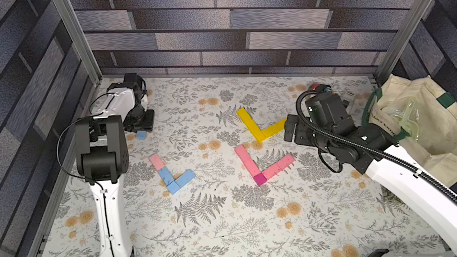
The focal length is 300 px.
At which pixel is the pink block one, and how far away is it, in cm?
(284, 162), 97.9 cm
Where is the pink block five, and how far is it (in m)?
(243, 155), 1.002 m
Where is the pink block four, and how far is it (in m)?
(156, 160), 0.986 m
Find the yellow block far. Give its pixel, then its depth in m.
(245, 117), 1.102 m
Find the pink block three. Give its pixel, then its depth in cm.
(251, 165), 97.2 cm
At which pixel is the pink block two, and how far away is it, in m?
(272, 171), 0.958 m
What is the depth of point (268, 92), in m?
1.185
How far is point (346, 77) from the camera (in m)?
1.237
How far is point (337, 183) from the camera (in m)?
0.942
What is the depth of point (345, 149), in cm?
52.5
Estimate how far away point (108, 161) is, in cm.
61.6
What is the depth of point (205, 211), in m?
0.882
